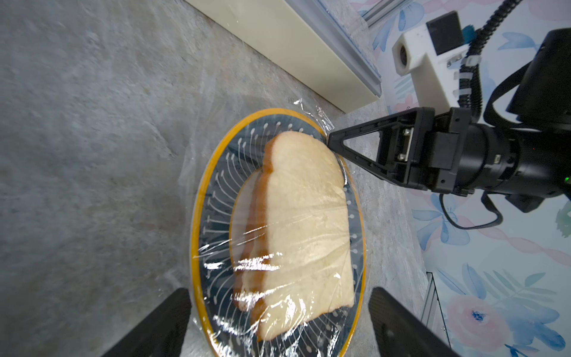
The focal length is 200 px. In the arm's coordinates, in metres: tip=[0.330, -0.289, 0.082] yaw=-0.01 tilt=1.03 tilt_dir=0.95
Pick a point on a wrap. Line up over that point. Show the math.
Wrap: pixel (262, 262)
Spot straight below the gripper: (253, 288)
Error right in the picture ~ 0.005 m
Error up in the picture ~ 0.012 m
Picture right, in the arm's axes = (cos(yaw), sin(yaw)) = (cos(-0.01), sin(-0.01)) = (1.000, -0.010)
Picture up, in the arm's axes = (-sin(yaw), cos(yaw)) = (0.010, 1.000)
Move = error right * picture right + error up * picture up = 0.005 * (1.000, -0.010) + 0.012 * (0.010, 1.000) = (0.005, 0.012) m
New position = tip + move = (0.330, -0.289) + (0.005, 0.012) = (0.335, -0.277) m
Length of the move = sqrt(0.005**2 + 0.012**2) = 0.013 m
Lined up already (within 0.02 m)? 0.013 < 0.02, so yes
